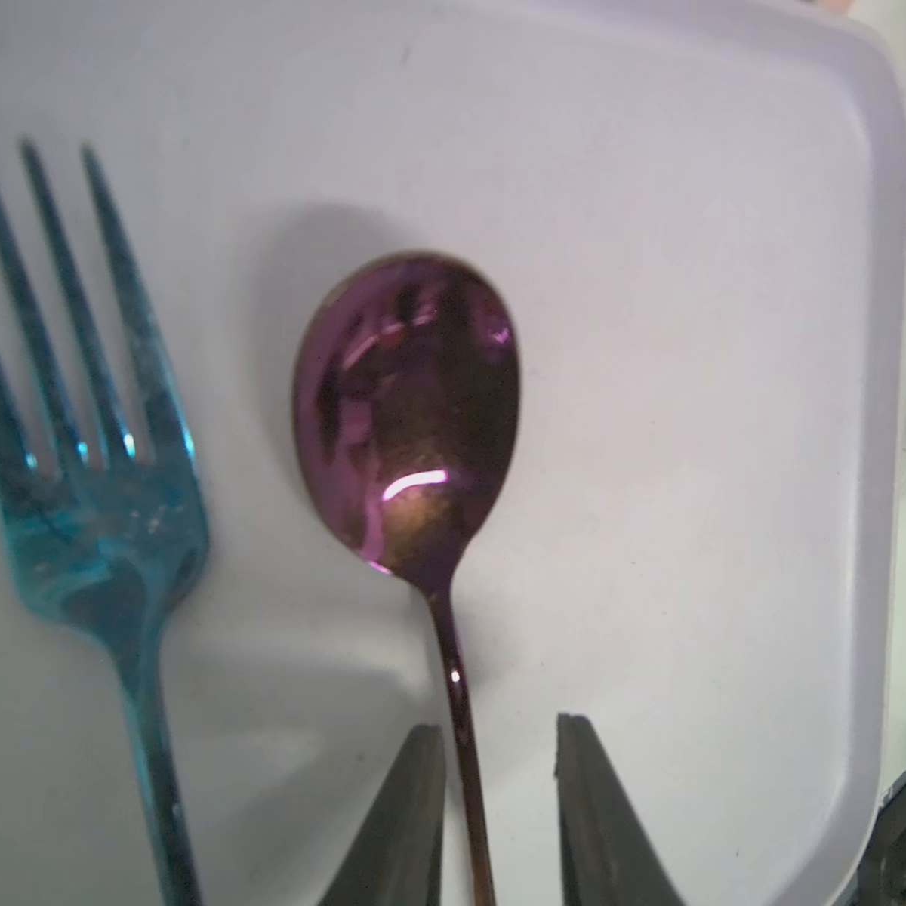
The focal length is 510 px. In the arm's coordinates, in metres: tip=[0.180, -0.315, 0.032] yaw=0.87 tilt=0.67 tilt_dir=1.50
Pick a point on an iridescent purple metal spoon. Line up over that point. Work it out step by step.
Iridescent purple metal spoon: pixel (407, 375)
Where the gripper would land: (440, 711)
Offset right in the picture ≈ -0.013 m
Offset up in the picture ≈ 0.062 m
Picture right, in the arm's axes = (cos(yaw), sin(yaw)) = (cos(0.87), sin(0.87)) = (0.645, 0.764)
Picture up, in the arm's axes = (-sin(yaw), cos(yaw)) = (-0.764, 0.645)
Move = offset right · picture right + offset up · picture up = -0.013 · (0.645, 0.764) + 0.062 · (-0.764, 0.645) = (-0.056, 0.030) m
Goal = tip + move = (0.180, -0.315) + (-0.056, 0.030) = (0.124, -0.285) m
Length of the move = √((-0.056)² + 0.030²) = 0.064 m
Lined up before the move (within 0.02 m)? 0.064 ≥ 0.02, so no
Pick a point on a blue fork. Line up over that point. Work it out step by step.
Blue fork: pixel (105, 533)
Where the gripper would land: (440, 711)
Offset right in the picture ≈ -0.053 m
Offset up in the picture ≈ 0.041 m
Picture right, in the arm's axes = (cos(yaw), sin(yaw)) = (cos(0.87), sin(0.87)) = (0.645, 0.764)
Picture up, in the arm's axes = (-sin(yaw), cos(yaw)) = (-0.764, 0.645)
Move = offset right · picture right + offset up · picture up = -0.053 · (0.645, 0.764) + 0.041 · (-0.764, 0.645) = (-0.066, -0.014) m
Goal = tip + move = (0.180, -0.315) + (-0.066, -0.014) = (0.114, -0.329) m
Length of the move = √((-0.066)² + (-0.014)²) = 0.067 m
Lined up before the move (within 0.02 m)? 0.067 ≥ 0.02, so no
